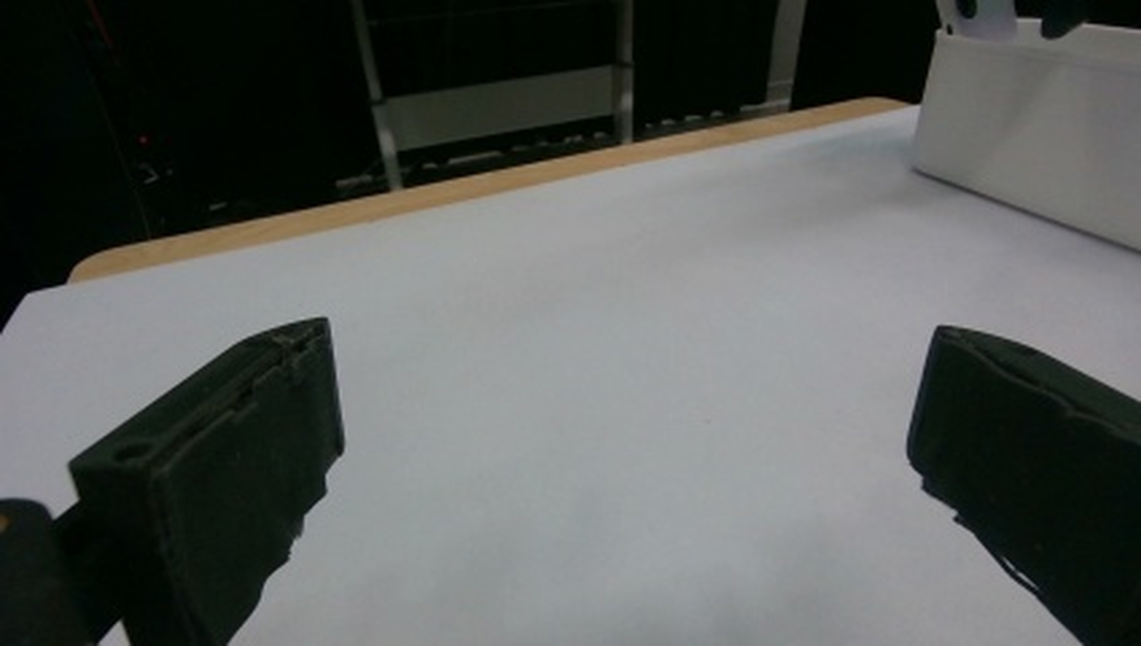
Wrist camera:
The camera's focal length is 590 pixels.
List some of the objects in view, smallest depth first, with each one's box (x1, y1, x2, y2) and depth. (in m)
- white plastic bin: [915, 19, 1141, 248], 0.350 m
- metal rack: [350, 0, 635, 191], 1.693 m

